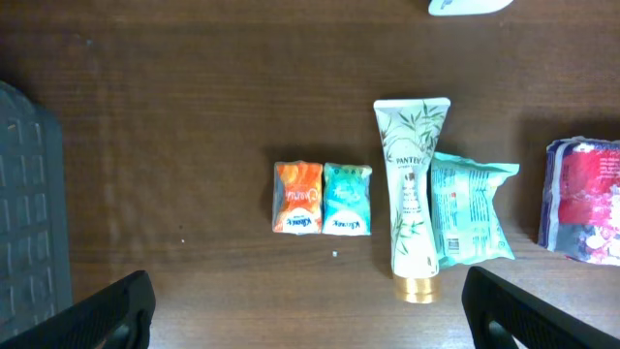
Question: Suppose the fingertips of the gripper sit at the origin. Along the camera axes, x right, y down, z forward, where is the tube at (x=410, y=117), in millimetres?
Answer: (102, -93, 226)

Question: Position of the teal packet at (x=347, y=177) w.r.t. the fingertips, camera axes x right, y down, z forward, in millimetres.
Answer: (38, -31, 230)

